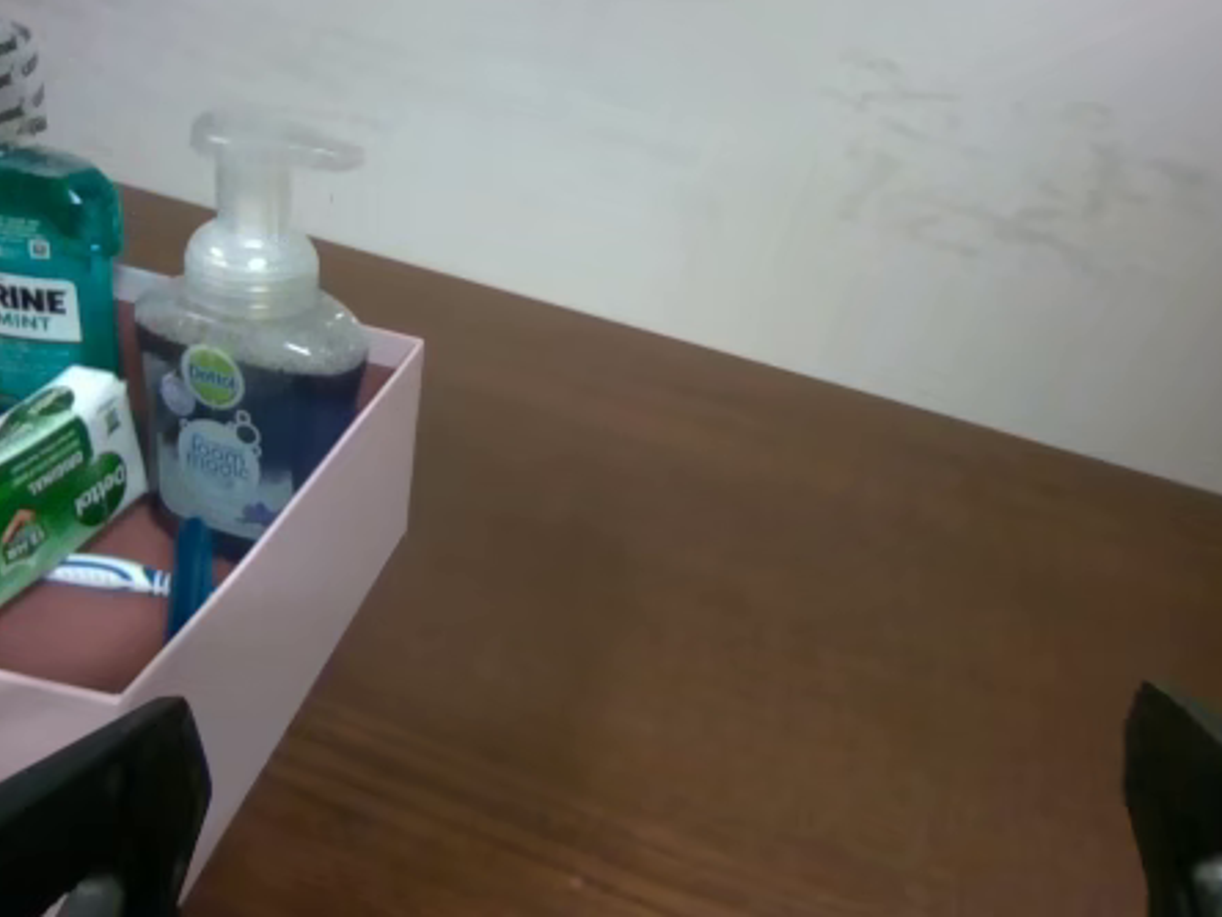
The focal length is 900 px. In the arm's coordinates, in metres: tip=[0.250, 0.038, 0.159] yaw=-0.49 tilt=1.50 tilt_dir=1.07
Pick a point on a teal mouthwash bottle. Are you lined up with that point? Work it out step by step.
Teal mouthwash bottle: pixel (1, 210)
Where the gripper would land if it went straight down: below the image
Gap right in the image ~ -0.210 m
Gap up in the image ~ 0.227 m
Image right, in the arm's axes = (cos(yaw), sin(yaw)) = (cos(-0.49), sin(-0.49)) = (0.882, -0.471)
Image up, in the arm's axes = (-sin(yaw), cos(yaw)) = (0.471, 0.882)
Move = gap right * image right + gap up * image up = -0.210 * (0.882, -0.471) + 0.227 * (0.471, 0.882) = (-0.078, 0.299) m
New position = tip + move = (0.250, 0.038) + (-0.078, 0.299) = (0.172, 0.337) m
Distance to move = sqrt((-0.078)**2 + 0.299**2) = 0.309 m
Lined up (within 0.02 m)? 0.309 >= 0.02, so no
